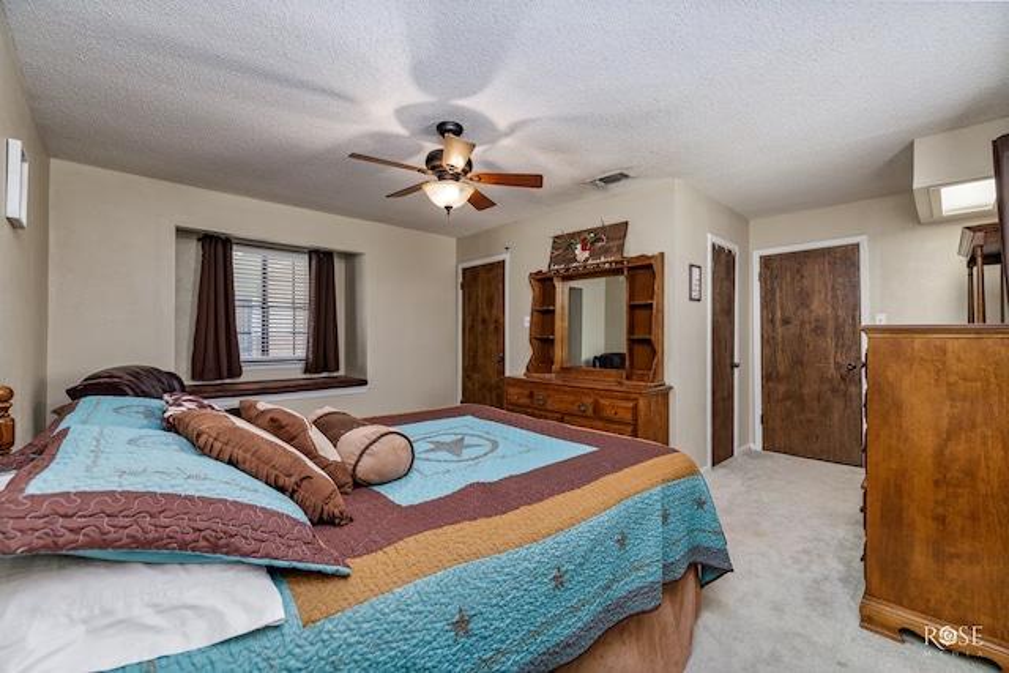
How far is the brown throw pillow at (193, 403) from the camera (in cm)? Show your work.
Edge pixels: (165, 429), (222, 408)
True size ~ 20.8 cm
Apparent size = sqrt((222 - 165)**2 + (429 - 408)**2) = 61 px
Focal length ~ 440 px
Depth = focal length * true size / apparent size = 440 * 20.8 / 61 = 150.0 cm
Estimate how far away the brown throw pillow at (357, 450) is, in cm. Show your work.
Edge pixels: (310, 421), (414, 456)
True size ~ 35.8 cm
Apparent size = sqrt((414 - 310)**2 + (456 - 421)**2) = 110 px
Depth = focal length * true size / apparent size = 440 * 35.8 / 110 = 143.2 cm
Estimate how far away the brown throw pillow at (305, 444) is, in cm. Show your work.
Edge pixels: (240, 401), (352, 485)
True size ~ 43.2 cm
Apparent size = sqrt((352 - 240)**2 + (485 - 401)**2) = 140 px
Depth = focal length * true size / apparent size = 440 * 43.2 / 140 = 135.8 cm
